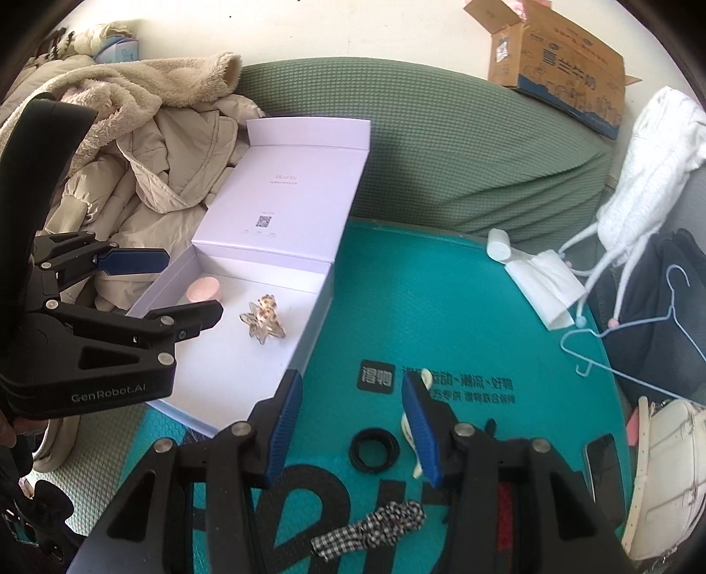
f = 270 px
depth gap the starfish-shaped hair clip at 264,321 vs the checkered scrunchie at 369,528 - 12.5 centimetres
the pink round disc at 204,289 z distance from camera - 33.3 centimetres
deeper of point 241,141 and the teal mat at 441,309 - point 241,141
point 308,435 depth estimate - 23.9 centimetres
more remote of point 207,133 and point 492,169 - point 492,169
